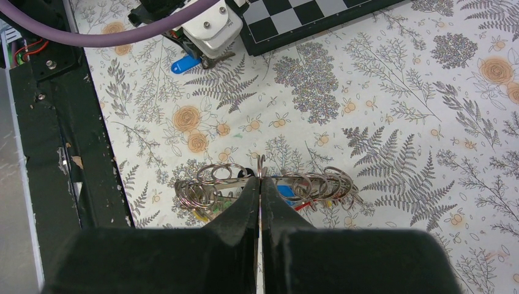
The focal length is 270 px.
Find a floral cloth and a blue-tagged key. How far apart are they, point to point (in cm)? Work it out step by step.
Floral cloth: pixel (382, 100), depth ≈ 35.5 cm
Blue-tagged key: pixel (188, 62), depth ≈ 39.3 cm
Difference across the image ≈ 28.0 cm
Depth difference = 39.3 - 35.5 = 3.8 cm
Straight-line distance = √(difference across the image² + depth difference²) = √(28.0² + 3.8²) = 28.3 cm
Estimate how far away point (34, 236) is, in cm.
34.4
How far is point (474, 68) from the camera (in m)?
0.36
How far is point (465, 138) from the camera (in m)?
0.33
